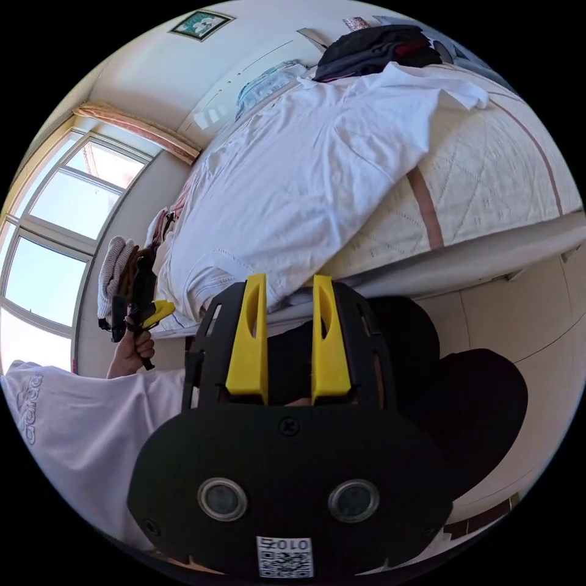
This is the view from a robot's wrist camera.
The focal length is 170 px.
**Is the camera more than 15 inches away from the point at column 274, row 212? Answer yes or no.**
No

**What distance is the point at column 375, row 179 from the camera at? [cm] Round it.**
Around 10 centimetres

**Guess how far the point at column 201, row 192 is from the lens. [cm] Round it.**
Around 42 centimetres

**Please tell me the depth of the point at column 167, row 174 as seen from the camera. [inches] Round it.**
Around 49 inches

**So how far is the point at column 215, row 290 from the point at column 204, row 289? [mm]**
Around 31 millimetres

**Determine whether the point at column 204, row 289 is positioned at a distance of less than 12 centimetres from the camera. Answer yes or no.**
No

